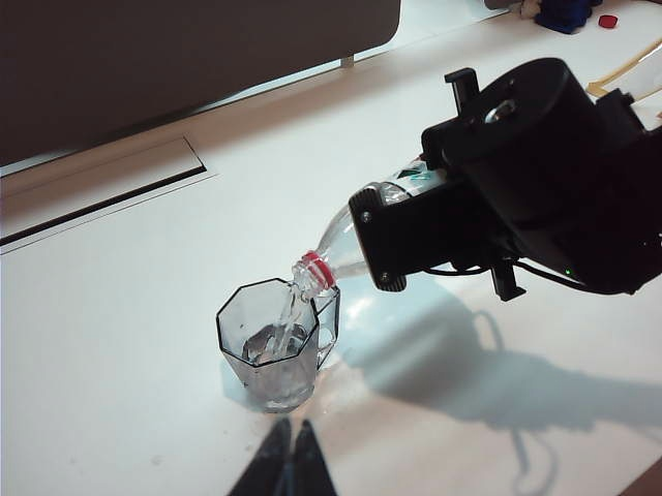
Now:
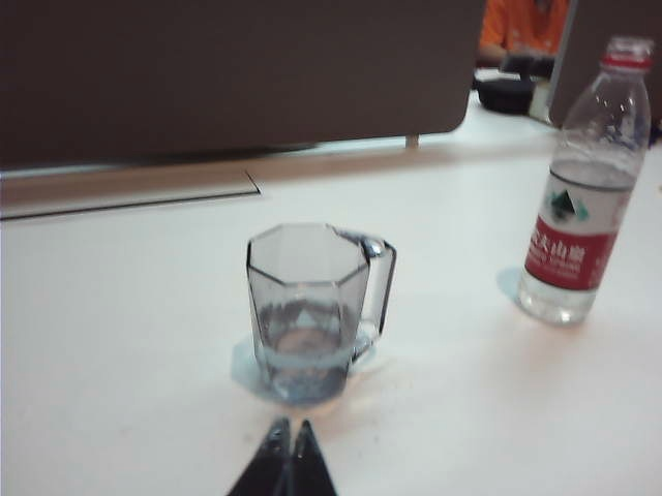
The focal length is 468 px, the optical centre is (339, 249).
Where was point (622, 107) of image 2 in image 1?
hidden
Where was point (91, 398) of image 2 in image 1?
[120, 436]
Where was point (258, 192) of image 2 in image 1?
[203, 169]
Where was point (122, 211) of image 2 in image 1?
[80, 218]
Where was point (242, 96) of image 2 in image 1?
[163, 60]
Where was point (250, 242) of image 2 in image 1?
[218, 314]
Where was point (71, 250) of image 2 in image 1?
[49, 279]
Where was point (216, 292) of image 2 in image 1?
[193, 306]
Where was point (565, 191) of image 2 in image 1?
hidden
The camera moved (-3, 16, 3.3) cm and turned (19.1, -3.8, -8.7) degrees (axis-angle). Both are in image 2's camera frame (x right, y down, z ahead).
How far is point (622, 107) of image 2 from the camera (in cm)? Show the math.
Match in image 1: hidden, so can't triangulate
Depth by eye ~ 33.7 cm
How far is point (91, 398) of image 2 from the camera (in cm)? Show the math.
Match in image 1: (120, 436)
Lens distortion: small
With the camera's turn undone = (120, 436) rotated by (-19.1, 3.8, 8.7) degrees = (74, 598)
Shift in y = 598 - 398 = 200 px
Pixels from centre = 598 - 249 = 349 px
Depth = (focal length * move down - pixels from centre * move ahead) / shift = (468 * 16 - 349 * 3.3) / 200 = (7488 - 1151.7) / 200 = 6336.3 / 200 = 31.7 cm
